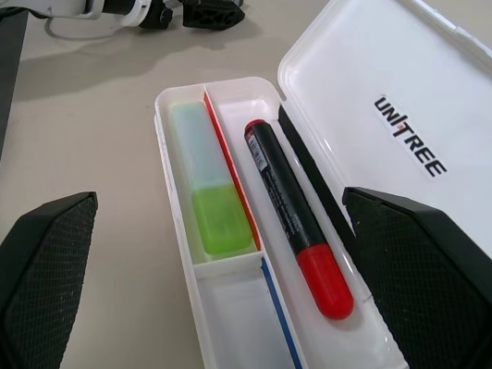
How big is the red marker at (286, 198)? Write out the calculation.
Physical size ≈ 12.9 cm
Edge pixels: (251, 121), (342, 319)
Apparent size = √((342 − 251)² + (319 − 121)²) = 218 px
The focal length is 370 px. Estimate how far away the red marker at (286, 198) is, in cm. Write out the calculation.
Depth = focal length × physical size / apparent size = 370 × 12.9 / 218 = 21.9 cm
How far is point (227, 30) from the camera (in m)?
0.361
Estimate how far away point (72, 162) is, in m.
0.256
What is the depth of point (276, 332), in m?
0.177
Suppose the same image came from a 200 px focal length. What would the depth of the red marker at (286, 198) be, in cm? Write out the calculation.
Depth = focal length × physical size / apparent size = 200 × 12.9 / 218 = 11.8 cm
